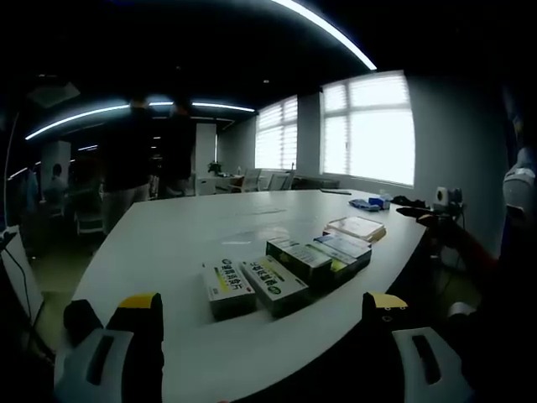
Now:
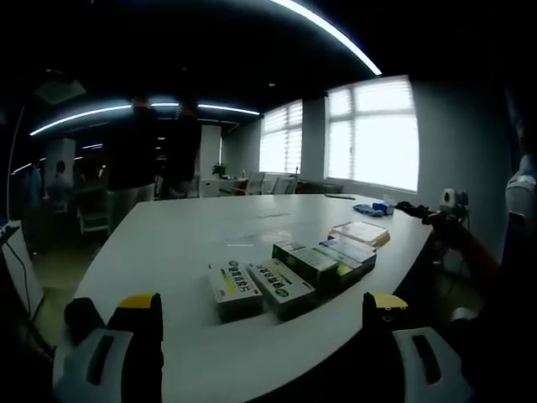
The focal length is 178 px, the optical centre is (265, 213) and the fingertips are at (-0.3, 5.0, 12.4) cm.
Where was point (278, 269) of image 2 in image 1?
[271, 267]
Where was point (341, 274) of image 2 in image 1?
[335, 270]
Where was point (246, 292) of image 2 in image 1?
[239, 290]
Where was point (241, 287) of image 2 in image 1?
[234, 285]
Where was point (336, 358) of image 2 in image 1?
[330, 355]
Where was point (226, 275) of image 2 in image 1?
[220, 273]
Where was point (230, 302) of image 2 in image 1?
[222, 300]
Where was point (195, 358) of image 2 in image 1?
[190, 357]
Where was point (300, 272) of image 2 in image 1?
[294, 269]
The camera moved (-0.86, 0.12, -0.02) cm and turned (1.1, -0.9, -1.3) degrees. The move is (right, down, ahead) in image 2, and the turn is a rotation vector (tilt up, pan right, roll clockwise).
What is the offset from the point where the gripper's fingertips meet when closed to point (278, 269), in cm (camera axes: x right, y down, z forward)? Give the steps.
Match in image 1: (271, 267)
Lens distortion: small
Corrected for the turn = (271, 267) rotated by (-1.1, 0.9, 1.3) degrees = (273, 271)
Disparity in x = 273 - 278 = -5 px, too small to triangulate
Depth ~ 29.1 cm
Right of the camera ~ 2.1 cm
Down from the camera ~ 9.5 cm
Offset = (right, down, depth) - fingertips = (2.1, 9.5, 29.1) - (-0.3, 5.0, 12.4) = (2.4, 4.5, 16.7) cm
Is that point where the fingertips would close? no
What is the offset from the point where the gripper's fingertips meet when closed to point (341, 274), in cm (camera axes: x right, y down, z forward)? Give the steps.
Match in image 1: (335, 270)
Lens distortion: too large to triangulate
Depth ~ 27.6 cm
Right of the camera ~ 13.1 cm
Down from the camera ~ 10.5 cm
Offset = (right, down, depth) - fingertips = (13.1, 10.5, 27.6) - (-0.3, 5.0, 12.4) = (13.4, 5.5, 15.2) cm
Is that point where the fingertips would close? no
